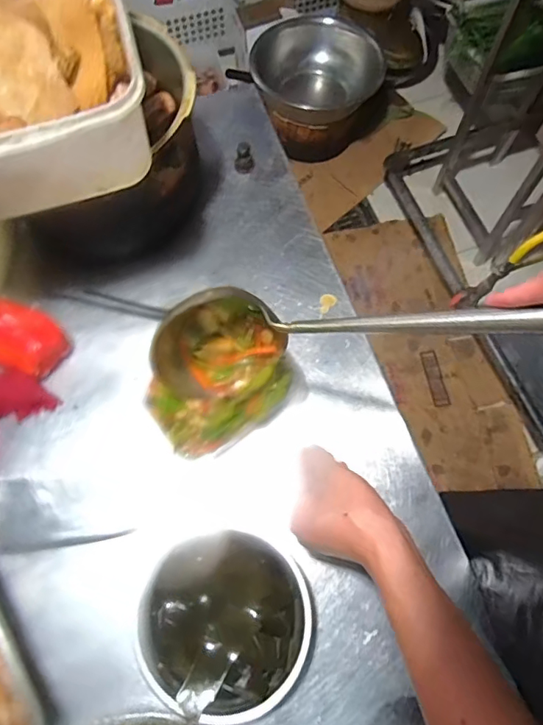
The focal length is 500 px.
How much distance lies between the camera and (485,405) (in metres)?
1.37

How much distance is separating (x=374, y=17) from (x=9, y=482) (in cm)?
163.3

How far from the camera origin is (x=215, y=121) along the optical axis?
2.291 ft

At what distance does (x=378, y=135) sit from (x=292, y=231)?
1.14 m

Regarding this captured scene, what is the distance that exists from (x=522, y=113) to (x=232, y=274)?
1.26 meters

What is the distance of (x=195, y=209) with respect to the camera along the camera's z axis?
2.127 ft

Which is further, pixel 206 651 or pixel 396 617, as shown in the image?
pixel 206 651

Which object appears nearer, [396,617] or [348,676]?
[396,617]

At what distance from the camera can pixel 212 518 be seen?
565mm

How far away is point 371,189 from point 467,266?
0.40 metres

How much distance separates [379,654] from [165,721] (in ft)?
0.65

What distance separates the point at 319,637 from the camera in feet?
1.60

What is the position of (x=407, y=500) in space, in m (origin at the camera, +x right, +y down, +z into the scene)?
(0.139, 0.141, 0.536)

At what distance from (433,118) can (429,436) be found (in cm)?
110.8

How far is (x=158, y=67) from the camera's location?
60.3 cm

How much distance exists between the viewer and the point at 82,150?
398mm

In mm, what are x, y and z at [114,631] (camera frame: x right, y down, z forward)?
(-158, 265, 503)

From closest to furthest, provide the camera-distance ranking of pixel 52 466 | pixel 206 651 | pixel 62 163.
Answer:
pixel 62 163, pixel 206 651, pixel 52 466

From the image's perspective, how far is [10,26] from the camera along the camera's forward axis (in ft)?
1.41

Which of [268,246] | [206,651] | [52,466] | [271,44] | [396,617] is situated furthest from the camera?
[271,44]

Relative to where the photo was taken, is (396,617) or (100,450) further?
(100,450)

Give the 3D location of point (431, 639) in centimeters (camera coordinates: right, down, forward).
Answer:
(10.1, 17.6, 33.7)

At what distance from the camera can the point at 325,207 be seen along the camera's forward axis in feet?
5.38
